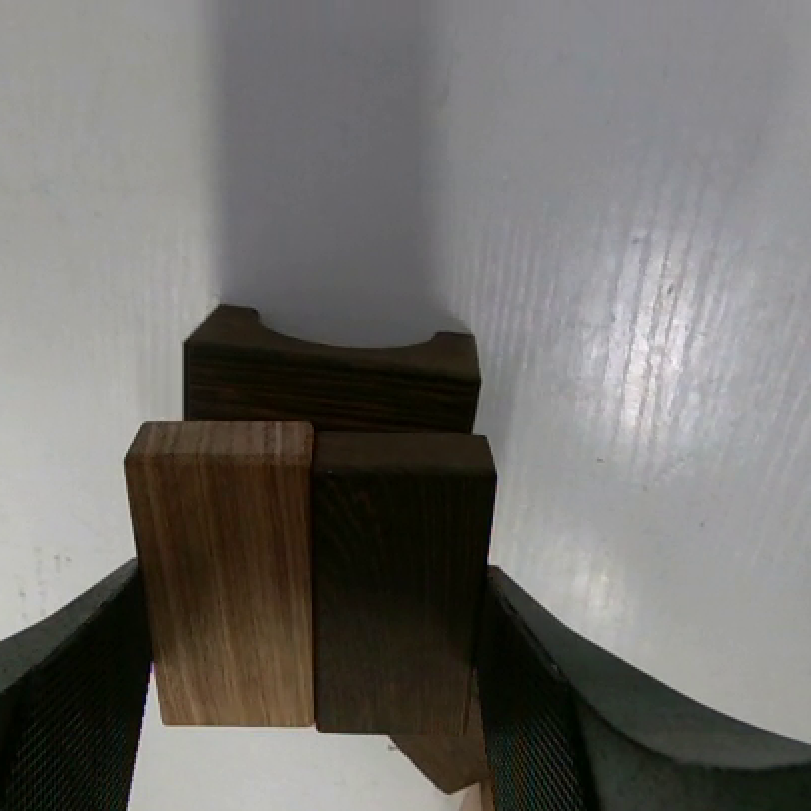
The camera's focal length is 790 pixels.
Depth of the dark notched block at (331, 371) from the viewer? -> Approximately 15.3 centimeters
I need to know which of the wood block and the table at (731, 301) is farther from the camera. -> The table
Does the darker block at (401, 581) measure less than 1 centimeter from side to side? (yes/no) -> No
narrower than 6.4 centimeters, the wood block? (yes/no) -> Yes
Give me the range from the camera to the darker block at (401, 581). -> Approximately 13.5 centimeters
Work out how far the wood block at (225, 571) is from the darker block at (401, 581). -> Approximately 3.0 centimeters
